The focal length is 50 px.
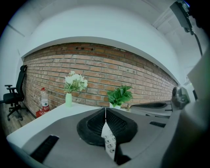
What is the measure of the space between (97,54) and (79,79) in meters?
0.351

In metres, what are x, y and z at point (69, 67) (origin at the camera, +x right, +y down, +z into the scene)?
(-0.398, -0.175, 0.467)

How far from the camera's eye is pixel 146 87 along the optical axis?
56.3 centimetres

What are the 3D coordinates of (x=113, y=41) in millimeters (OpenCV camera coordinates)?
(90, -414, 398)

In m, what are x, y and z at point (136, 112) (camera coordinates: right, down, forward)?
(0.081, 0.074, 0.104)

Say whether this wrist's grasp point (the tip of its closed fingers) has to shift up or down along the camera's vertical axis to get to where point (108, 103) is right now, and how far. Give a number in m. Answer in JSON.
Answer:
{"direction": "down", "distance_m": 0.159}

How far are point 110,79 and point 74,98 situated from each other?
0.440 meters

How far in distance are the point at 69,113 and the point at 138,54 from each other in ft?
3.008

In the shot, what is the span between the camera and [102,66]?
50.6 cm

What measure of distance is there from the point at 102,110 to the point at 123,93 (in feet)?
1.109

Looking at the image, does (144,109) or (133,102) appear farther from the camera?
(133,102)

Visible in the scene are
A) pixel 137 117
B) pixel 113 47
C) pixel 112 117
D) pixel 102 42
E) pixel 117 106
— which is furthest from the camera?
pixel 113 47

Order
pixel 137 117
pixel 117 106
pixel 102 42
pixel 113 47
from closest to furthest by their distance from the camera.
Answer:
pixel 137 117, pixel 117 106, pixel 102 42, pixel 113 47

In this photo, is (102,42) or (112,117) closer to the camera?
(112,117)

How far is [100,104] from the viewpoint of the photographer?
19.69 inches

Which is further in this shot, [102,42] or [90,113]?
[102,42]

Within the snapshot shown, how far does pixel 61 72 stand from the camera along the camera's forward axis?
17.95 inches

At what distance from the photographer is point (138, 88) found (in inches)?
21.58

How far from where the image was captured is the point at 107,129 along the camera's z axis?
0.222 meters

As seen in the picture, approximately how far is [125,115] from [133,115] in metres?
0.014

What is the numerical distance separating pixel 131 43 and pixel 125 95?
1.739 feet

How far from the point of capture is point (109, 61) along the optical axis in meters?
0.514

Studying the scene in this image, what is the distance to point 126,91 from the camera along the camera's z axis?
1.339 feet

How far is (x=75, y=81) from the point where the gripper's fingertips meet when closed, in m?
0.307

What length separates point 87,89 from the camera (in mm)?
489

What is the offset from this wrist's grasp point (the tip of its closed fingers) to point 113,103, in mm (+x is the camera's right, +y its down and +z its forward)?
(65, 103, 268)

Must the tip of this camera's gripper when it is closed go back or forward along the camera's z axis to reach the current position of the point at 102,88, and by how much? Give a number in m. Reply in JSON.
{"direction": "forward", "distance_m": 0.395}
